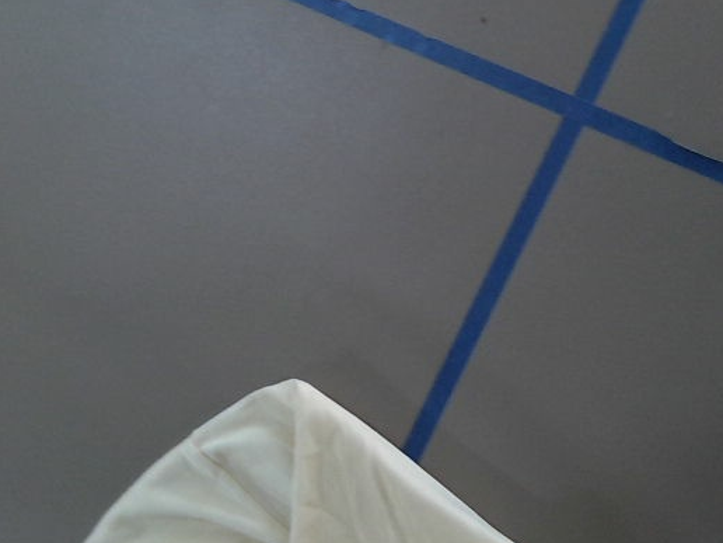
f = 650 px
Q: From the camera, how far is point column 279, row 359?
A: approximately 12.6 inches
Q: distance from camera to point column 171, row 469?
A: approximately 11.8 inches
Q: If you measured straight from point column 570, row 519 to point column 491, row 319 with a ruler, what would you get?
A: approximately 3.8 inches
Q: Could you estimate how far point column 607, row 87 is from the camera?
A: approximately 11.7 inches
